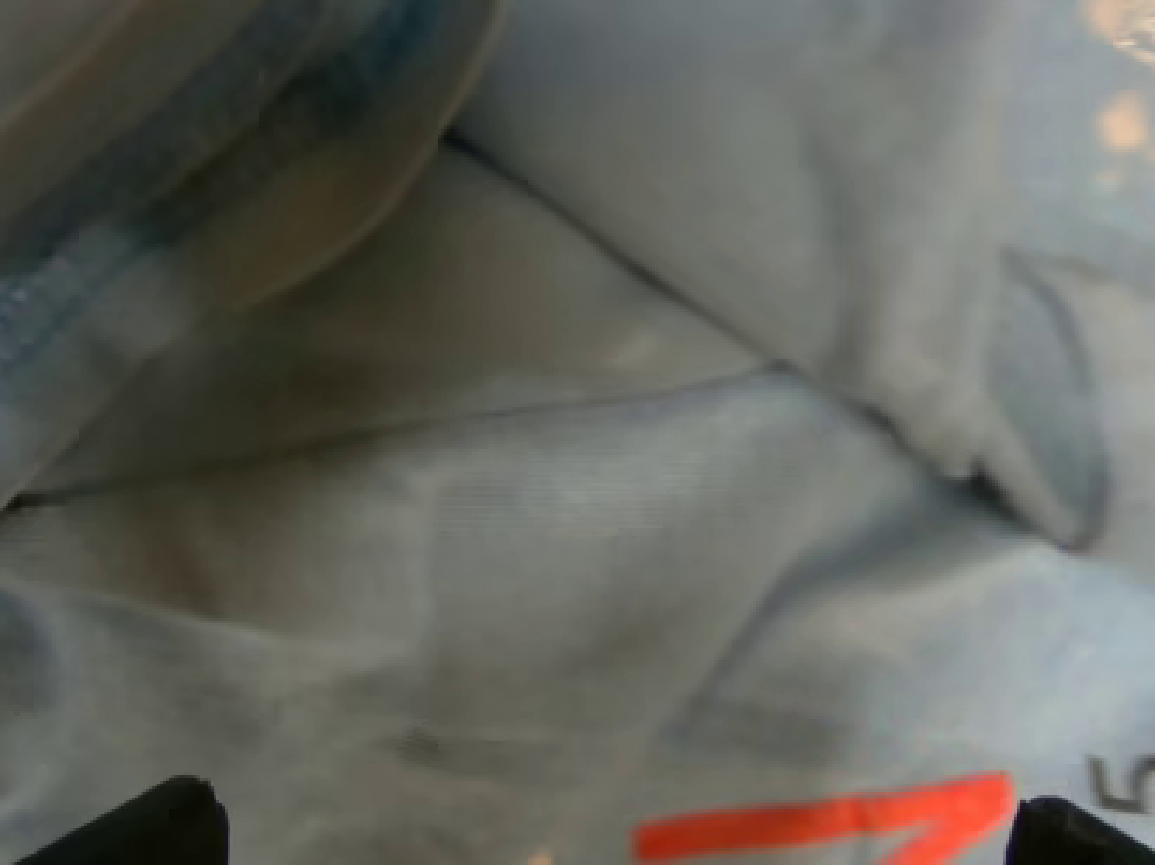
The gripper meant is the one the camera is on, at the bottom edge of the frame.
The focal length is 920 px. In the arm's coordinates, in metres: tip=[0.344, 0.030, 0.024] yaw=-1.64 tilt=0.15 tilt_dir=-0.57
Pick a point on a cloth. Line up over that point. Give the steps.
Cloth: at (734, 461)
Where the gripper would land: (598, 675)
Gap right in the picture ≈ 0.017 m
Gap up in the picture ≈ 0.030 m
Picture right, in the arm's axes = (cos(yaw), sin(yaw)) = (cos(-1.64), sin(-1.64)) = (-0.069, -0.998)
Picture up, in the arm's axes = (-sin(yaw), cos(yaw)) = (0.998, -0.069)
Move = gap right × picture right + gap up × picture up = 0.017 × (-0.069, -0.998) + 0.030 × (0.998, -0.069) = (0.029, -0.019) m
New position = tip + move = (0.344, 0.030) + (0.029, -0.019) = (0.373, 0.011) m
Distance to move = √(0.029² + (-0.019)²) = 0.035 m
Lined up before the move (within 0.02 m)? 0.035 ≥ 0.02, so no
